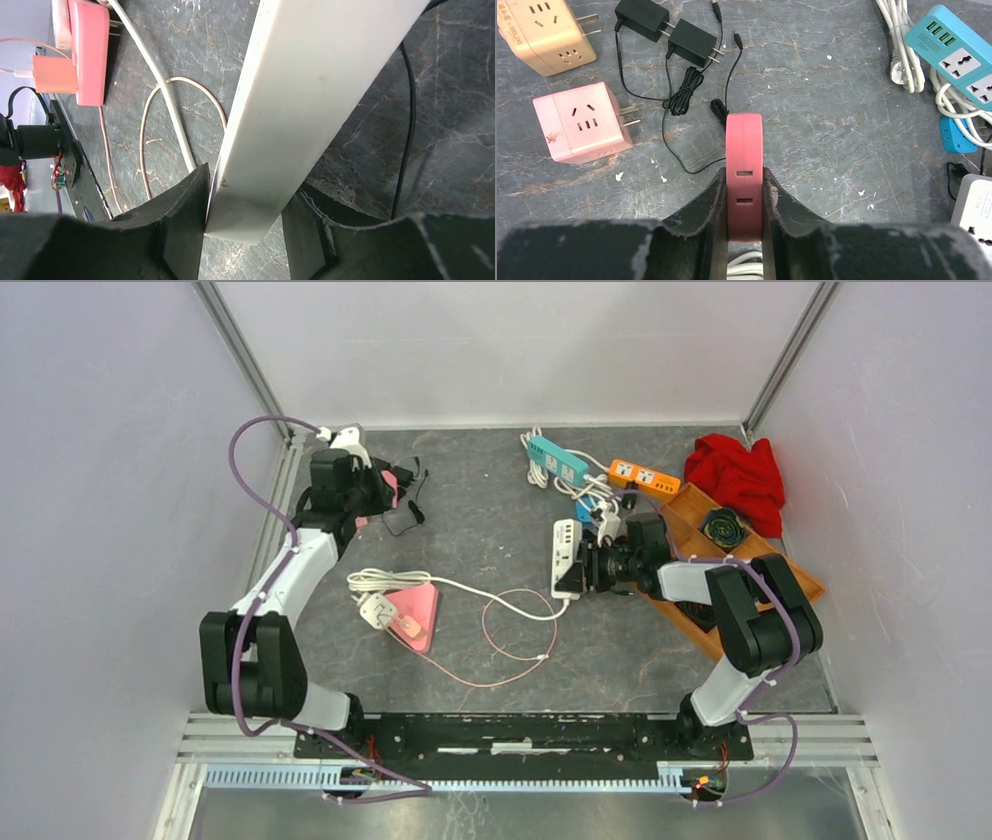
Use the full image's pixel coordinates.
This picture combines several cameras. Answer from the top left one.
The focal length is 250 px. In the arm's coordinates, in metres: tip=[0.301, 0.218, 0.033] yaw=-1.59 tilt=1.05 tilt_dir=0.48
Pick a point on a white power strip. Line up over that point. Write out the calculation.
White power strip: at (315, 87)
Where the gripper would land: (269, 164)
Gap right in the picture ~ 0.065 m
Gap up in the picture ~ 0.034 m
Picture right, in the arm's axes = (cos(yaw), sin(yaw)) = (cos(-1.59), sin(-1.59)) = (-0.019, -1.000)
Picture up, in the arm's axes = (-sin(yaw), cos(yaw)) = (1.000, -0.019)
Move = gap right * picture right + gap up * picture up = 0.065 * (-0.019, -1.000) + 0.034 * (1.000, -0.019) = (0.033, -0.066) m
New position = tip + move = (0.301, 0.218) + (0.033, -0.066) = (0.334, 0.152) m
Length of the move = sqrt(0.033**2 + (-0.066)**2) = 0.074 m
Lined up before the move (within 0.02 m)? 0.074 >= 0.02, so no
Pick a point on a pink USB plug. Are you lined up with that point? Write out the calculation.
Pink USB plug: at (56, 74)
Where the gripper would land: (269, 164)
Gap right in the picture ~ -0.272 m
Gap up in the picture ~ 0.094 m
Picture right, in the arm's axes = (cos(yaw), sin(yaw)) = (cos(-1.59), sin(-1.59)) = (-0.019, -1.000)
Picture up, in the arm's axes = (-sin(yaw), cos(yaw)) = (1.000, -0.019)
Move = gap right * picture right + gap up * picture up = -0.272 * (-0.019, -1.000) + 0.094 * (1.000, -0.019) = (0.099, 0.270) m
New position = tip + move = (0.301, 0.218) + (0.099, 0.270) = (0.400, 0.488) m
Length of the move = sqrt(0.099**2 + 0.270**2) = 0.288 m
Lined up (within 0.02 m)? 0.288 >= 0.02, so no
